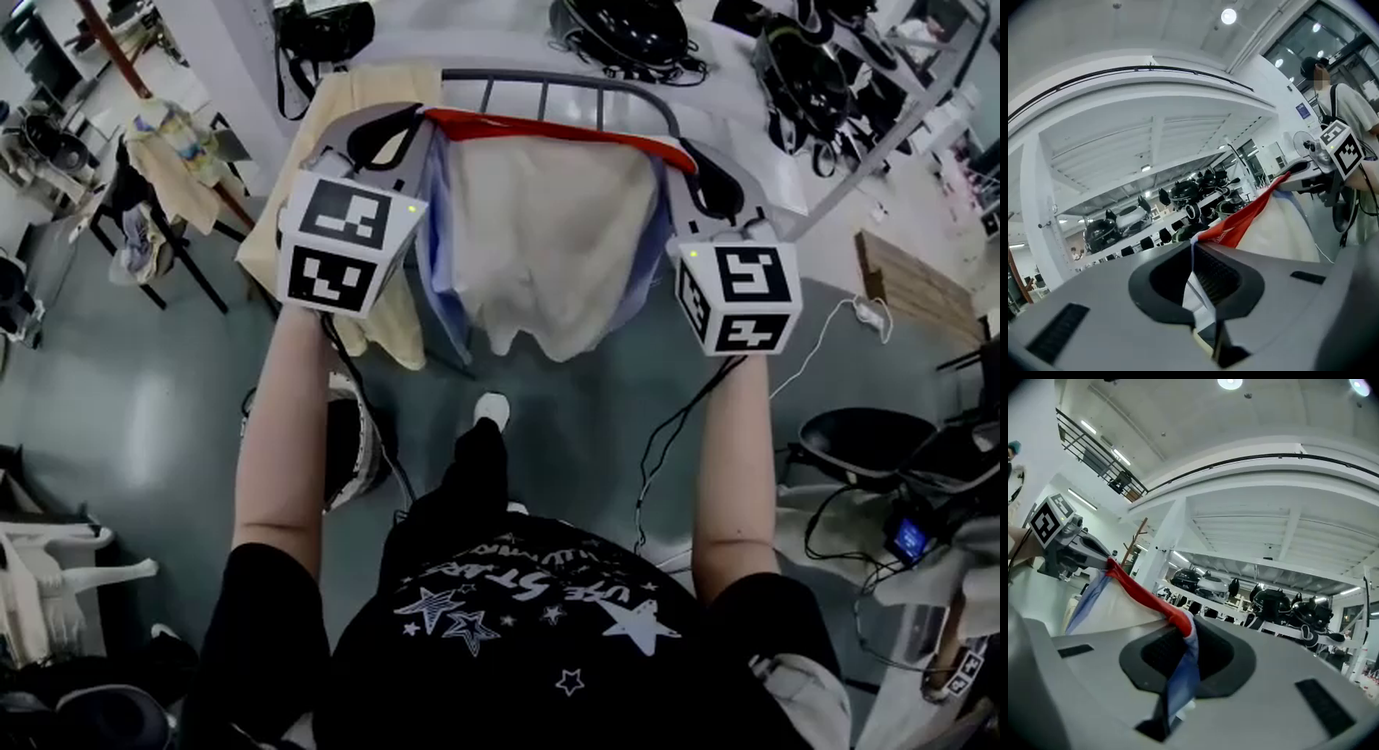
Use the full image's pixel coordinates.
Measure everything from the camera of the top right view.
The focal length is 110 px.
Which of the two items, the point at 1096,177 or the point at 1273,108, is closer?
the point at 1096,177

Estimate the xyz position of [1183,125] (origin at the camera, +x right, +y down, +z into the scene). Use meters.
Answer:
(-0.207, -1.288, 2.184)

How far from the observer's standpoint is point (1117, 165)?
2.200 m

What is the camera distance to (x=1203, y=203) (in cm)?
96.1

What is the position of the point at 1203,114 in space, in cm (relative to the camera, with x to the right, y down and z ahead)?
(22.9, -153.0, 210.6)

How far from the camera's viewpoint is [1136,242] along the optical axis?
677 mm

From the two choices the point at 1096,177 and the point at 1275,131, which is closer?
the point at 1096,177

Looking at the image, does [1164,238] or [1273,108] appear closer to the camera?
[1164,238]

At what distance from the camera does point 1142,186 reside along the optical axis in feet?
3.884

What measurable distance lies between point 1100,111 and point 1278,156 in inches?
175.68

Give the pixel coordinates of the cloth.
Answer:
(1249, 210)

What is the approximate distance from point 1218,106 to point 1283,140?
286.4 centimetres

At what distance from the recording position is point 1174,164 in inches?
37.76

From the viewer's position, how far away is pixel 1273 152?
322.7 centimetres

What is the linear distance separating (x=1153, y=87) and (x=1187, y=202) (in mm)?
1406

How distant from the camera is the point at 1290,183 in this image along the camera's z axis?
0.174 metres

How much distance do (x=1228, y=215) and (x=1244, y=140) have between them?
426.4cm

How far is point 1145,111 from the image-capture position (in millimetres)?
1119
